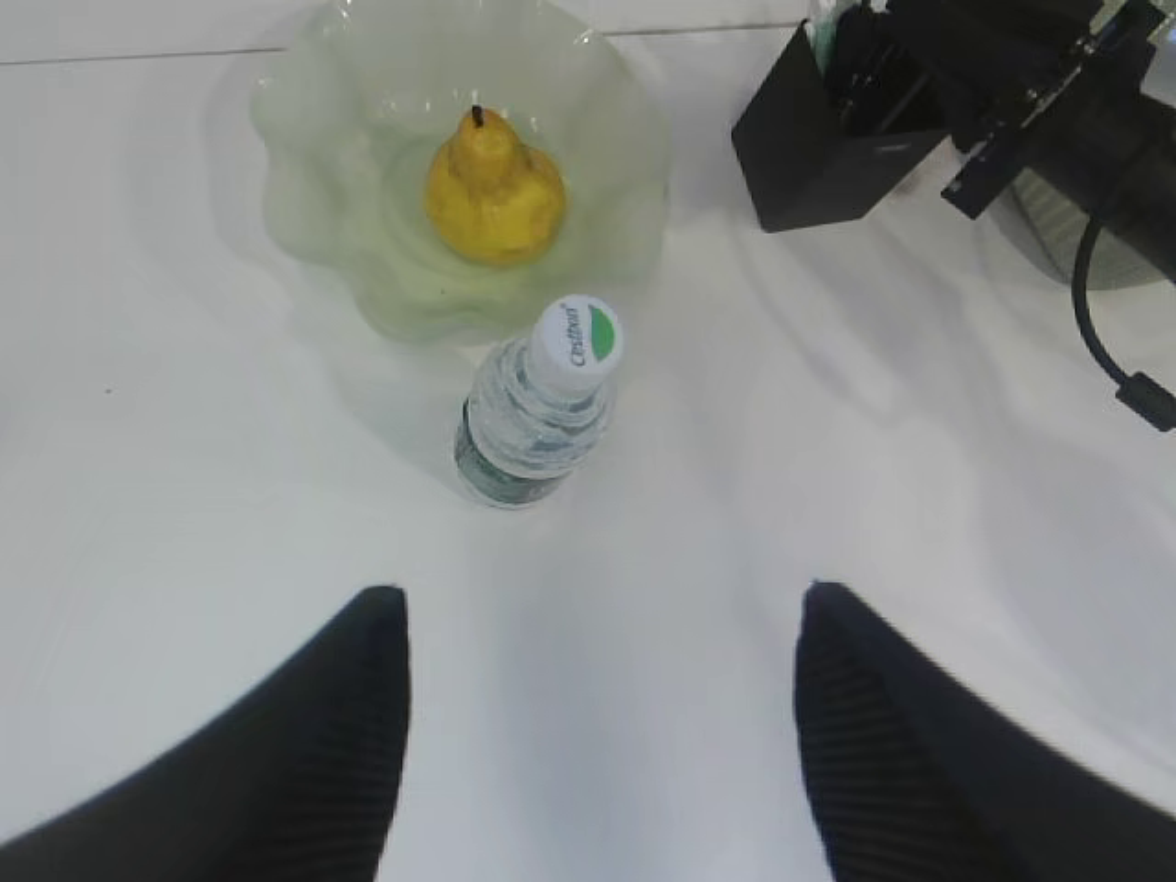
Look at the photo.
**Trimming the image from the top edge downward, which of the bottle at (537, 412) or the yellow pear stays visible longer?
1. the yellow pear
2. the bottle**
2

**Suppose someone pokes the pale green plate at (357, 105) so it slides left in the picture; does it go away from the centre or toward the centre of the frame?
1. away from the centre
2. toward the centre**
1

